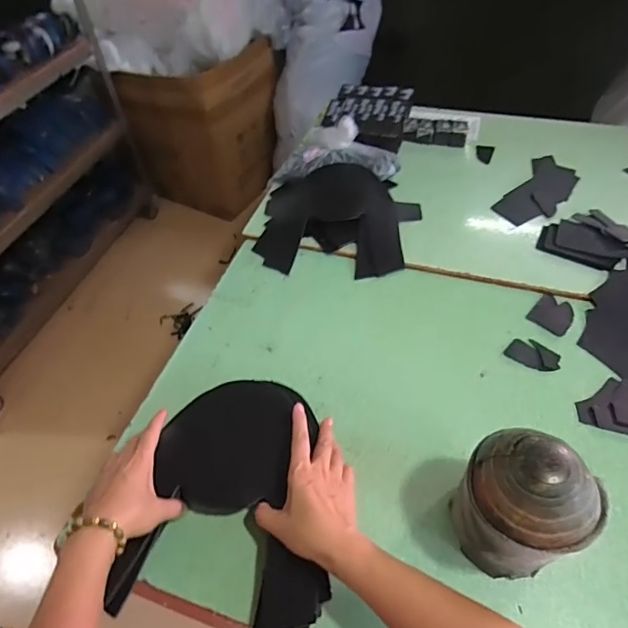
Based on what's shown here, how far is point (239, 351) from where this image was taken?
66.4 centimetres

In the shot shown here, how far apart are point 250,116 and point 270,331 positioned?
134.6 cm

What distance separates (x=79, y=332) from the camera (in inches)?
64.58

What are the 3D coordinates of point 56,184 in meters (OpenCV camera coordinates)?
(-0.850, -0.427, 1.532)

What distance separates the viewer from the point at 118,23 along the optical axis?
161.5cm

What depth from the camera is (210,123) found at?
1.642m

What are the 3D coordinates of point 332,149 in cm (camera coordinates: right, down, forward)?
(3.6, -31.1, 87.7)

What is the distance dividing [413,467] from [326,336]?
21.7 cm

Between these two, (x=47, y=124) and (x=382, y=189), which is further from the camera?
(x=47, y=124)

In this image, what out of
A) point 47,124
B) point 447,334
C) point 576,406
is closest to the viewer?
point 576,406

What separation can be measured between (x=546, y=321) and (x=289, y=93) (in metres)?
1.444

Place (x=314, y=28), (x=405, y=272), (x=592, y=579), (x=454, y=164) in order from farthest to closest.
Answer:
(x=314, y=28), (x=454, y=164), (x=405, y=272), (x=592, y=579)

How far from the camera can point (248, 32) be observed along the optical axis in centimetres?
172.2

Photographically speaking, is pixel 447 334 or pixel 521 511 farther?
pixel 447 334

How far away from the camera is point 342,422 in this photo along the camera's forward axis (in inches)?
22.97

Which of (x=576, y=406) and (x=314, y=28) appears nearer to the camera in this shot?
(x=576, y=406)

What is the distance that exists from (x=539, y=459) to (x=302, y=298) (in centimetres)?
42.3

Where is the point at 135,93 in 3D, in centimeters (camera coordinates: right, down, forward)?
(-62.0, -76.4, 161.0)

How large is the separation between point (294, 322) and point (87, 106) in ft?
4.551

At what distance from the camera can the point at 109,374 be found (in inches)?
63.85

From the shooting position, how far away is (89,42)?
4.831 feet

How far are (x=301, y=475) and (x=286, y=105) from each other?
1628 mm

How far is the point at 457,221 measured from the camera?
2.622 feet
